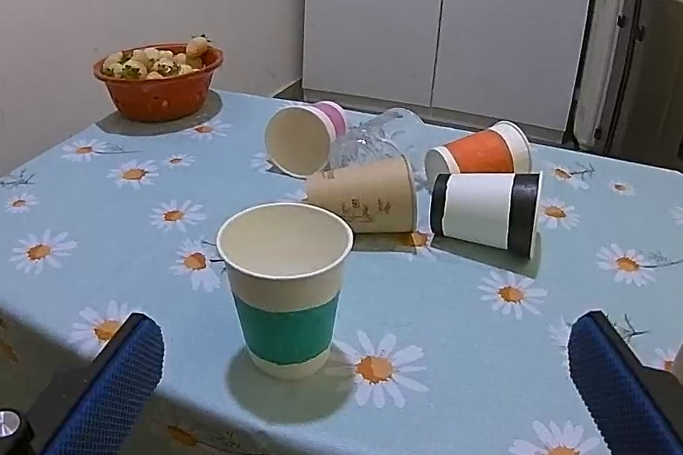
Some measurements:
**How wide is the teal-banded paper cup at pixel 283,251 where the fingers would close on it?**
About 0.061 m

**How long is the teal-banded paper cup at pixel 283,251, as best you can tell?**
About 0.104 m

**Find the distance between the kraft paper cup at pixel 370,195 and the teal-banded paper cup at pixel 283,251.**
About 0.123 m

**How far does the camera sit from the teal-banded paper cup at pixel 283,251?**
About 0.306 m

